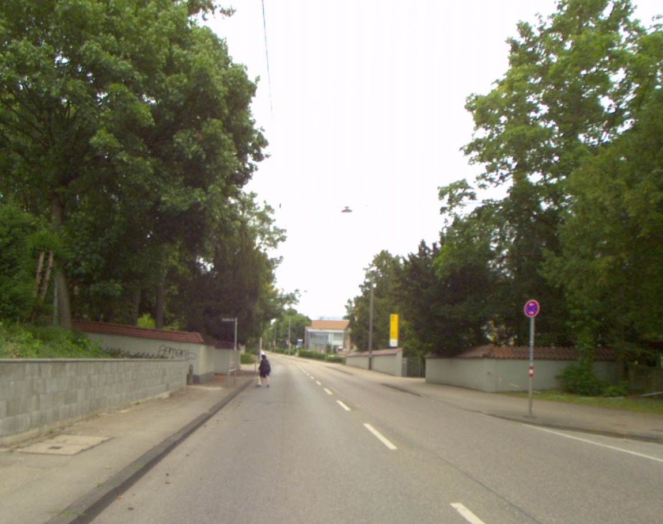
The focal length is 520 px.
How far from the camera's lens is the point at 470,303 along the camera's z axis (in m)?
23.8

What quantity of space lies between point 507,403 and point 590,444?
8.14 meters

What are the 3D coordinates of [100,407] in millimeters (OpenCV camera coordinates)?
(-4928, 3045, 10325)

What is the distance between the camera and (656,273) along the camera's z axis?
14.2 metres

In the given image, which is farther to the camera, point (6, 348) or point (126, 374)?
point (126, 374)

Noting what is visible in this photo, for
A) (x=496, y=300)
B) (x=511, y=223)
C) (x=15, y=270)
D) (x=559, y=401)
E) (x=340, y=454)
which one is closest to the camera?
(x=340, y=454)

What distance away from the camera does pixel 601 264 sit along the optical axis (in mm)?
13569

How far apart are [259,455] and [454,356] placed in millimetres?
19954

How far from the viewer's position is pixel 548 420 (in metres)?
13.4

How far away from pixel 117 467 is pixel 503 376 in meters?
19.0

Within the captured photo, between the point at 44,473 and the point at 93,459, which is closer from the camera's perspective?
the point at 44,473

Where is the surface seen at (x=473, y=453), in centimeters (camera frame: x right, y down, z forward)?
(226, 311, 831)

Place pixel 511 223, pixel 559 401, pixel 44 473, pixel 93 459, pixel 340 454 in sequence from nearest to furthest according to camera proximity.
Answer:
pixel 44 473 < pixel 93 459 < pixel 340 454 < pixel 559 401 < pixel 511 223

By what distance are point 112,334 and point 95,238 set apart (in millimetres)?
5520

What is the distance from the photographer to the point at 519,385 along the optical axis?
22.5 metres

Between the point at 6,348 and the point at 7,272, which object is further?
the point at 7,272

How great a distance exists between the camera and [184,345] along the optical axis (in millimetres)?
22342

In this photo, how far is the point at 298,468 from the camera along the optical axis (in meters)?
7.10

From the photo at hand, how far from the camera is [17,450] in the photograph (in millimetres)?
6873

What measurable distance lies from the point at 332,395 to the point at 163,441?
11.8 metres

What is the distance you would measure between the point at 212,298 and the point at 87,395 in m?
14.8

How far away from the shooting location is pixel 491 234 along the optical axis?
24.8 metres

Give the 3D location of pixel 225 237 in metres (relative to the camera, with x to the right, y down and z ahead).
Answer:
(-3.55, -0.71, 17.26)
